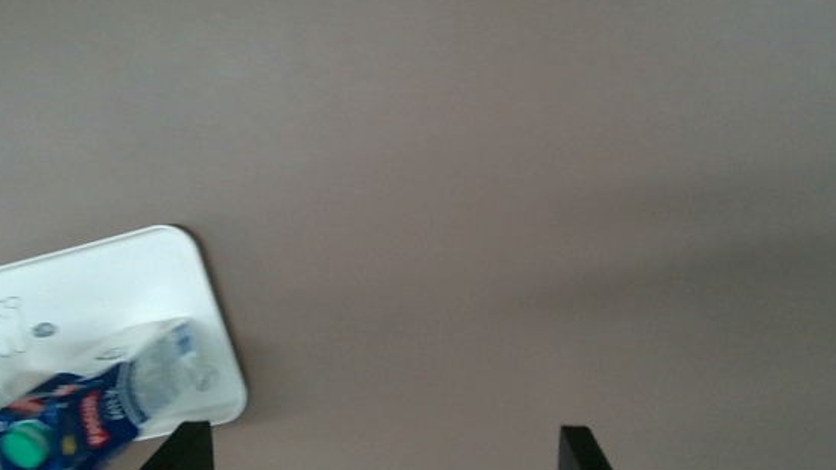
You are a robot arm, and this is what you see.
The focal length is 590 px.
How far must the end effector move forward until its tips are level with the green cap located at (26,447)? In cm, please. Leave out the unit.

25.2

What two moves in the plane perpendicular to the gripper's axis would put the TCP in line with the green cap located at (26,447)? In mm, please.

283 left / 132 down

